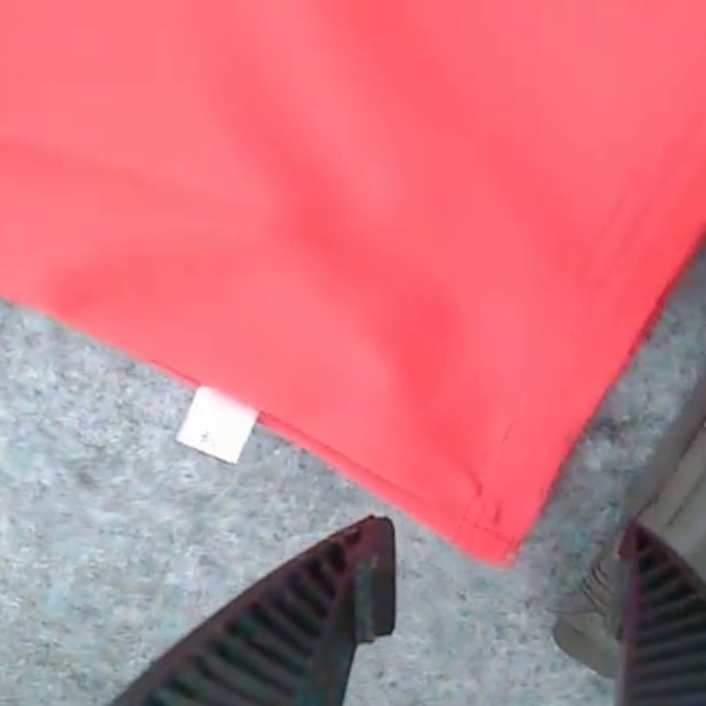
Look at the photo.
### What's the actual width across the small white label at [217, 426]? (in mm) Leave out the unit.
17

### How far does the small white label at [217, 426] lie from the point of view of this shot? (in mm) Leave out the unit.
210

